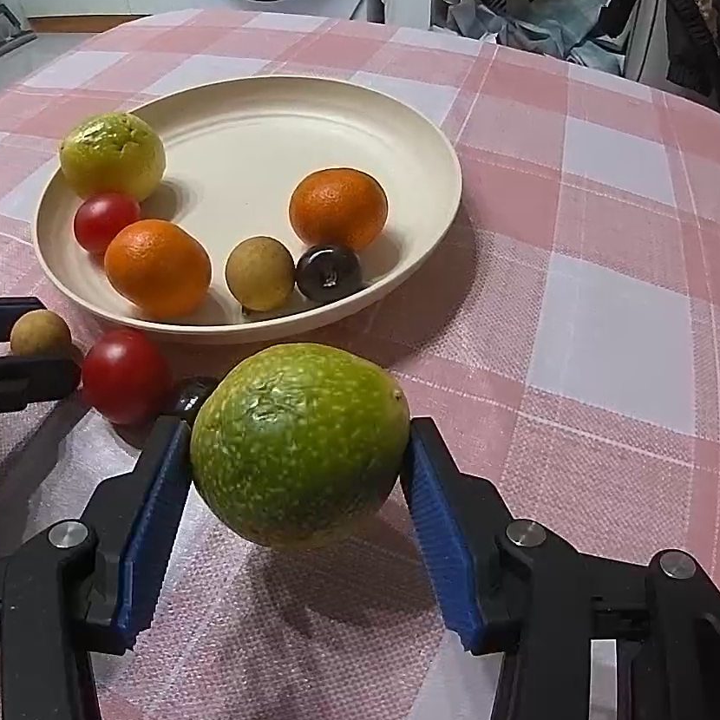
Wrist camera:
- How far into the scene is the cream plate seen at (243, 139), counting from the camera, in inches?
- 11.8 inches
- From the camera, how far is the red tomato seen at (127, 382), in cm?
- 16.6 centimeters
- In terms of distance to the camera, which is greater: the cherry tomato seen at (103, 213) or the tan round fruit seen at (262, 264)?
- the cherry tomato
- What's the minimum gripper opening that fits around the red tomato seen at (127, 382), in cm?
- 3.1 centimeters
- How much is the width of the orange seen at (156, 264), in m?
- 0.041 meters
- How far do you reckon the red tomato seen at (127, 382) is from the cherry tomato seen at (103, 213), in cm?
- 9.4 centimeters
